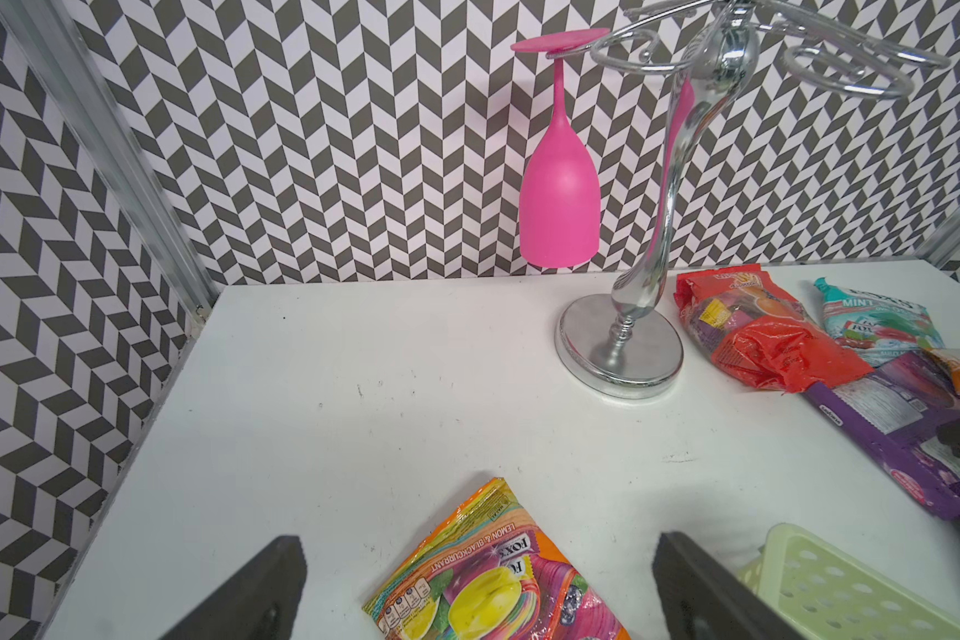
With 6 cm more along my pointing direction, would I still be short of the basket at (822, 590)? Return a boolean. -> true
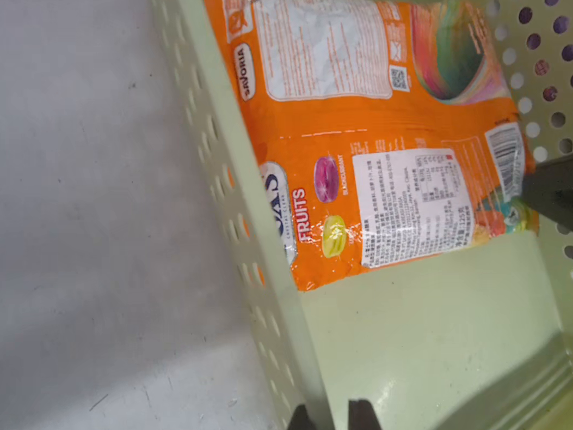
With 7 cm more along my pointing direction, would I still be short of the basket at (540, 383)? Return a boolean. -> true
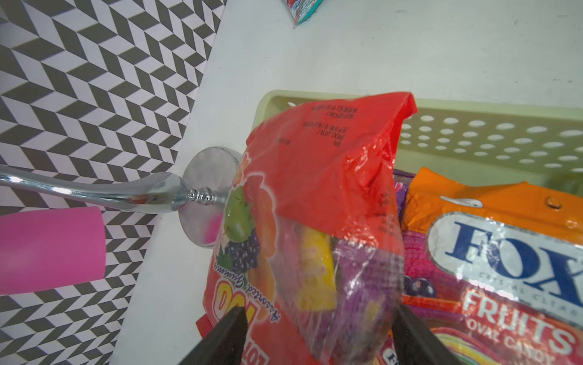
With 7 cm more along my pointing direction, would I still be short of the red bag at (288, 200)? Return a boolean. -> false
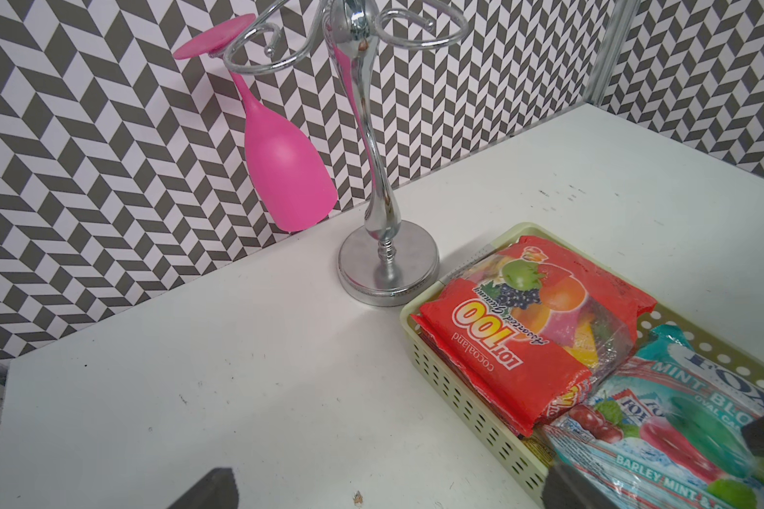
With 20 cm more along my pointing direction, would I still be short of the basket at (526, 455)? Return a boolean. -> false
